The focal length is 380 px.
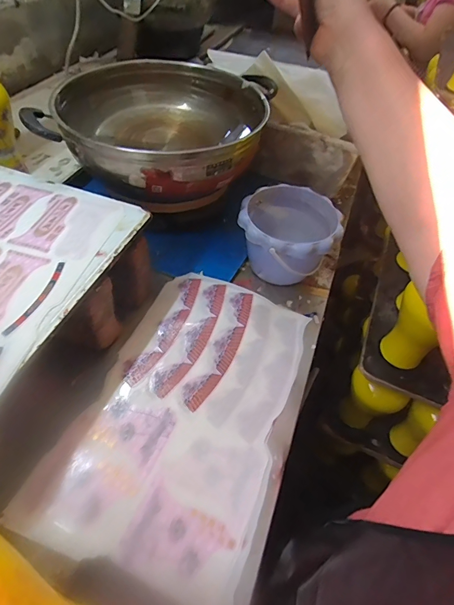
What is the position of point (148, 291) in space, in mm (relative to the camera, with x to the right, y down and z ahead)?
(-123, -17, 594)

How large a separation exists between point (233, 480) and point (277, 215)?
1.385 feet

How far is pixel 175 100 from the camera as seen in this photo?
2.371 feet

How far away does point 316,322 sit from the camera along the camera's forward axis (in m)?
0.600

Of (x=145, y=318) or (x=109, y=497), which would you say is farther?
(x=145, y=318)

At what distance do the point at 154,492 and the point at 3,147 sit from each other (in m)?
0.609

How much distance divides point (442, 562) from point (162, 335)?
0.420 meters

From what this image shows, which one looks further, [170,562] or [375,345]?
[375,345]

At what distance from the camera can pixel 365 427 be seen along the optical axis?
814 millimetres

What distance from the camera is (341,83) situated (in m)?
0.395

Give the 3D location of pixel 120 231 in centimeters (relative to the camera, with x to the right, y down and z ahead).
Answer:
(-13.9, -9.3, 49.2)

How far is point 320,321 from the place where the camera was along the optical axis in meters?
0.602

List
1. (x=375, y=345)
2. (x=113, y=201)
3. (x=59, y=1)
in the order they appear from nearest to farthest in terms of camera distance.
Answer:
(x=113, y=201), (x=375, y=345), (x=59, y=1)

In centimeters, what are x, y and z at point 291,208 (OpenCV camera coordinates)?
(11.1, -16.1, 64.7)

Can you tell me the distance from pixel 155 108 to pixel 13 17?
1.843 feet

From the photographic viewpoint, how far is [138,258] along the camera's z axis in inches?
20.86

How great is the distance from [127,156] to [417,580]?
52.8 centimetres

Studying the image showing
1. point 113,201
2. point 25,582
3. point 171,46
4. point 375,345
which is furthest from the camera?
point 171,46

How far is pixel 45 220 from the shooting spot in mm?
501

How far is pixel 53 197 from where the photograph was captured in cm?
53.3

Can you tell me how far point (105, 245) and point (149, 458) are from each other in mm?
265

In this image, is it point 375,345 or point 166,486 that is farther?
point 375,345

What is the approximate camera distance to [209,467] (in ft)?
1.440
